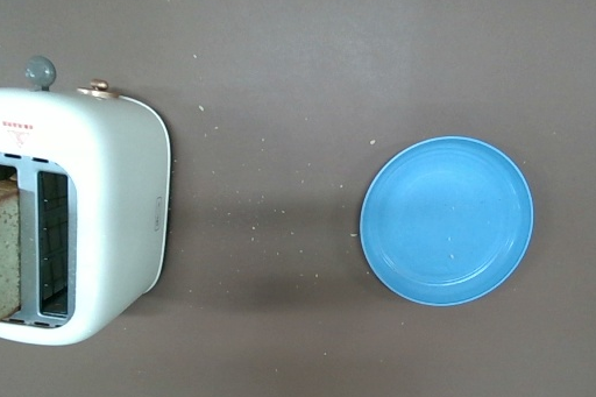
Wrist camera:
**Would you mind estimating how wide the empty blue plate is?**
20.0 cm

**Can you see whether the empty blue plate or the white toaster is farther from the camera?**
the empty blue plate

